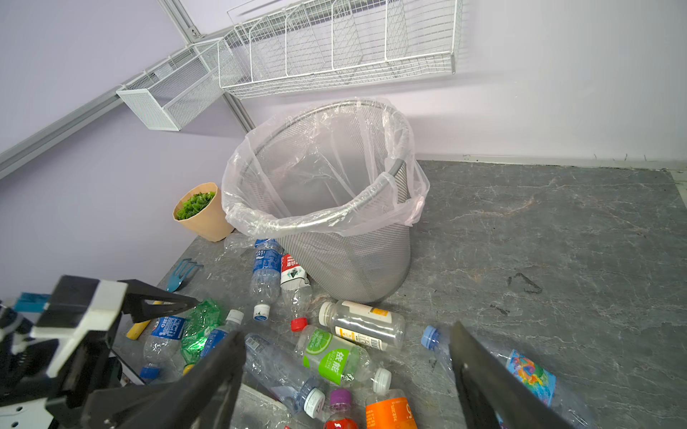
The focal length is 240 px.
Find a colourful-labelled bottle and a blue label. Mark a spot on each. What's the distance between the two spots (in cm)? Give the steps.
Colourful-labelled bottle: pixel (327, 353), depth ≈ 38.8 cm
Blue label: pixel (170, 325), depth ≈ 53.0 cm
Offset in the image plane ≈ 35.9 cm
Depth offset = 53.0 − 38.8 = 14.2 cm
Distance = √(offset in the image plane² + depth offset²) = √(35.9² + 14.2²) = 38.6 cm
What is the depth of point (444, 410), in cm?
34.9
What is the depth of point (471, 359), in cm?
7.8
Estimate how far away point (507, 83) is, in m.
0.520
